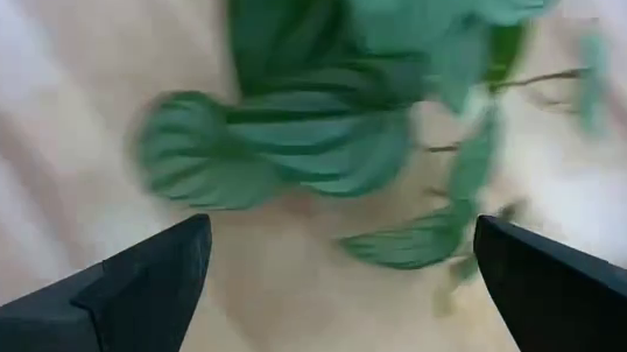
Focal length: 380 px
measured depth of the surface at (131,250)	0.081 meters.
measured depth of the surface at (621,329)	0.062 meters.
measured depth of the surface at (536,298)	0.081 meters.
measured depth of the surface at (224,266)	0.195 meters.
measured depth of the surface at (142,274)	0.072 meters.
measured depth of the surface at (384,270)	0.214 meters.
